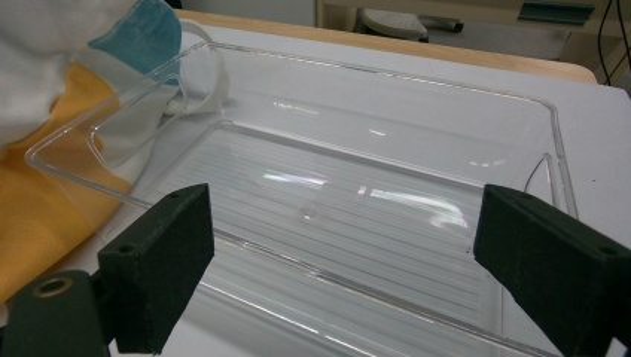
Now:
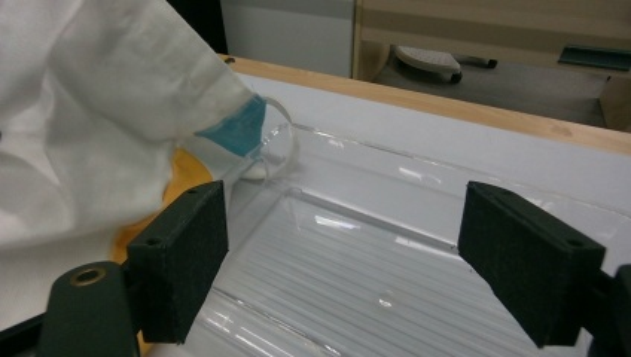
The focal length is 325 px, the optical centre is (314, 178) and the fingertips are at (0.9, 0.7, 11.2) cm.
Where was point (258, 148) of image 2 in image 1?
[166, 64]
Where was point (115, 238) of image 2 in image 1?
[0, 158]
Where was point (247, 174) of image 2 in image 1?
[169, 109]
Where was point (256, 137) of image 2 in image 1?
[168, 56]
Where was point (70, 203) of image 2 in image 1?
out of view
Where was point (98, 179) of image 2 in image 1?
out of view
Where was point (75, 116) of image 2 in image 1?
out of view
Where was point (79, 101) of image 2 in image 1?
out of view
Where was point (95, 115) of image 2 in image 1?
out of view
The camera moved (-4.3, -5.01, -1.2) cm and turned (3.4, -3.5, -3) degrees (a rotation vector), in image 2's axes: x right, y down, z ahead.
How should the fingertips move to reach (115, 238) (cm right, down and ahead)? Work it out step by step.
Same point in image 1: (0, 158)
Lens distortion: small
Corrected for the turn = (0, 158) rotated by (-3.4, 3.5, 3) degrees = (38, 163)
Parallax in x = 38 - 115 = -77 px
Pixels from centre = 38 - 314 = -276 px
Depth = (focal length * move right - pixels from centre * move ahead) / parallax = (325 * (-4.3) - (-276) * (-1.2)) / (-77) = (-1397.5 - 331.2) / (-77) = -1728.7 / (-77) = 22.5 cm
Right of the camera ~ -14.0 cm
Down from the camera ~ 4.2 cm
From the fingertips = (right, down, depth) - fingertips = (-14.0, 4.2, 22.5) - (0.9, 0.7, 11.2) = (-14.9, 3.5, 11.3) cm
Between the fingers? no
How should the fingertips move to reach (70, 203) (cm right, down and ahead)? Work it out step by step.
Same point in image 1: out of view, so can't triangulate
Depth ~ 18.4 cm
Right of the camera ~ -14.0 cm
Down from the camera ~ 1.4 cm
From the fingertips = (right, down, depth) - fingertips = (-14.0, 1.4, 18.4) - (0.9, 0.7, 11.2) = (-14.9, 0.7, 7.2) cm
Between the fingers? no
